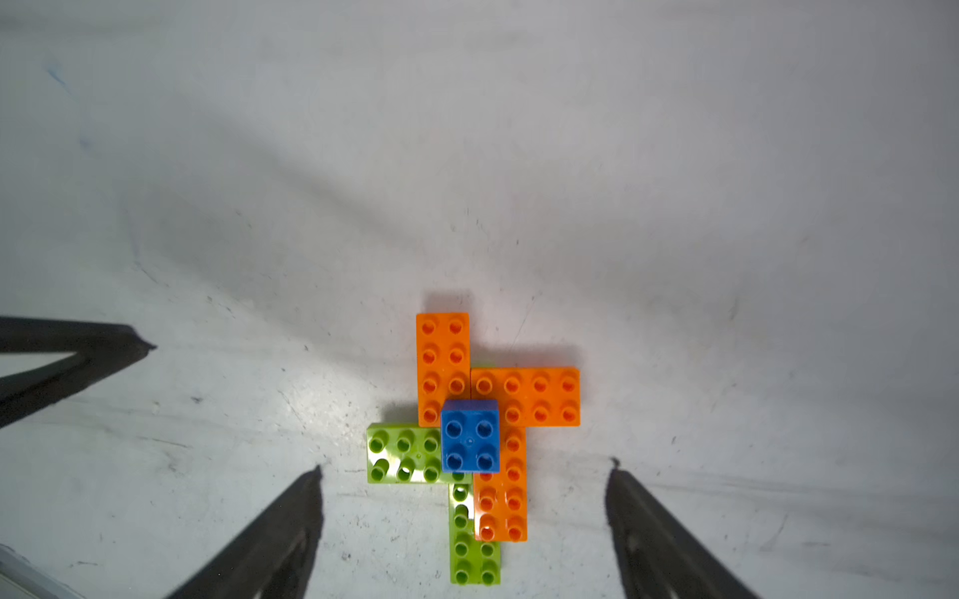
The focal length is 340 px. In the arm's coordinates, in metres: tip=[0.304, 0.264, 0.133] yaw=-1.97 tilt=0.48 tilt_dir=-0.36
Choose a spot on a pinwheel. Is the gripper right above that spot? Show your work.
Pinwheel: at (484, 447)
Going straight down, the gripper lands at: (476, 403)
Error right in the picture ~ 0.005 m
Error up in the picture ~ -0.020 m
Picture right, in the arm's axes = (cos(yaw), sin(yaw)) = (cos(-1.97), sin(-1.97)) = (-0.389, -0.921)
Picture up, in the arm's axes = (-sin(yaw), cos(yaw)) = (0.921, -0.389)
Move = error right * picture right + error up * picture up = 0.005 * (-0.389, -0.921) + (-0.020) * (0.921, -0.389) = (-0.020, 0.003) m
Goal = tip + move = (0.304, 0.264) + (-0.020, 0.003) = (0.284, 0.267) m
Length of the move = sqrt((-0.020)**2 + 0.003**2) = 0.02022 m
Lined up (within 0.02 m)? 0.02022 >= 0.02, so no
